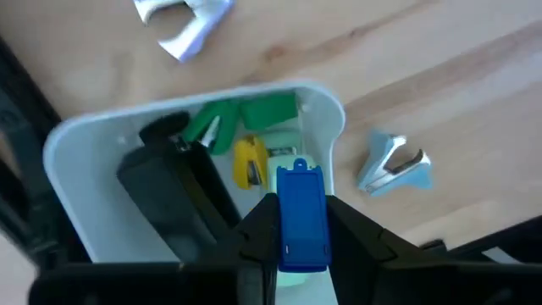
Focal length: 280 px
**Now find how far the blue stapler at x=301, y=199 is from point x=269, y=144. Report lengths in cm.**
Approximately 10.0 cm.

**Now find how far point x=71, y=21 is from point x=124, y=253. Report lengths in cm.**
Approximately 15.2 cm.

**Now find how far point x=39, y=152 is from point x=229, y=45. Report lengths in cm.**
Approximately 14.4 cm.

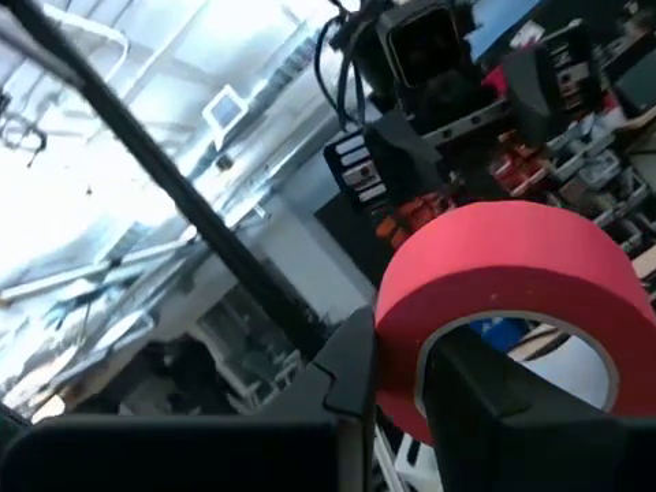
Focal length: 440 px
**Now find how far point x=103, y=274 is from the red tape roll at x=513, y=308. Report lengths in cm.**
Approximately 474.9 cm.

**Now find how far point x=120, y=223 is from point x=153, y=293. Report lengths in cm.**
Approximately 92.1 cm.

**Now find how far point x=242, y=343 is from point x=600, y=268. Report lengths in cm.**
Approximately 472.2 cm.

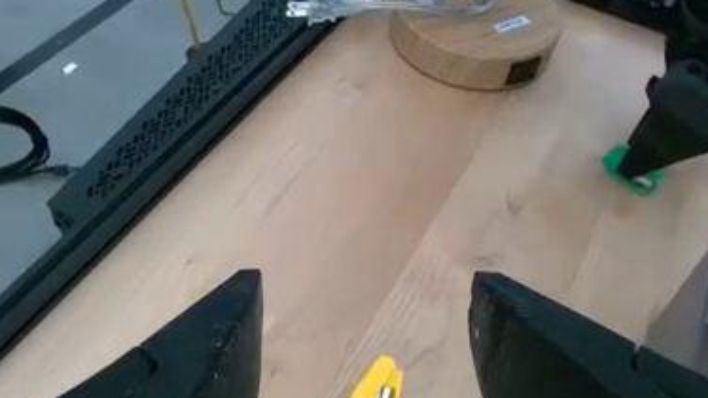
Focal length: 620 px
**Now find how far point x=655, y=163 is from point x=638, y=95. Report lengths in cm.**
Approximately 11.5 cm.

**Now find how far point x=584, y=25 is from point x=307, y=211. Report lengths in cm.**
Approximately 32.6 cm.

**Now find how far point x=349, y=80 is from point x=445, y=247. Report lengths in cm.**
Approximately 16.6 cm.

